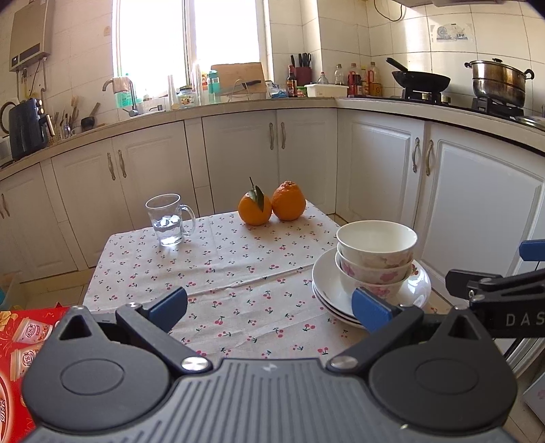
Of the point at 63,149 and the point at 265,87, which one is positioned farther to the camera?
the point at 265,87

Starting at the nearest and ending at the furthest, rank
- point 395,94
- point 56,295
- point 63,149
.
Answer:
point 63,149, point 56,295, point 395,94

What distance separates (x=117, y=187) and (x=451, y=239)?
151.8 cm

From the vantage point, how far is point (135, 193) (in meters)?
1.153

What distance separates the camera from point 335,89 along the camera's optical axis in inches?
50.10

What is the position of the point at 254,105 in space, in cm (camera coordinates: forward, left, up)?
(112.8, 7.3, 59.7)

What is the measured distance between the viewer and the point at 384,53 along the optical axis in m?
1.313

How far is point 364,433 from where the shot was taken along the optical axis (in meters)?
0.033

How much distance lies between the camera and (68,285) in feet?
3.909

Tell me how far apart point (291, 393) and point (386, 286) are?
0.274m

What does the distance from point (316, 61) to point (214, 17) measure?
0.810 m

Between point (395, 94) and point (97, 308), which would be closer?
point (97, 308)

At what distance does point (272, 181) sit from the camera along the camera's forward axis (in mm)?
1382

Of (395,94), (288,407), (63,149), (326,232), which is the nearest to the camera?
(288,407)

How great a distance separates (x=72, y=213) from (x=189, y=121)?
0.800 meters

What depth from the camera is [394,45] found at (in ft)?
3.929

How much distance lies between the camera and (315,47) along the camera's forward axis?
1.373 meters

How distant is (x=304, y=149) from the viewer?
1.356 m

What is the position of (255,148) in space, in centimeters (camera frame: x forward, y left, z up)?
(126.7, 7.2, 41.8)

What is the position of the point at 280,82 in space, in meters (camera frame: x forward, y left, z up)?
(1.581, -0.074, 1.036)

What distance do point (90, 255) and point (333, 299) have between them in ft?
4.597

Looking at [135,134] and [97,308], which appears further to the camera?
[135,134]

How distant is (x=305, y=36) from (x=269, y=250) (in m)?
1.731
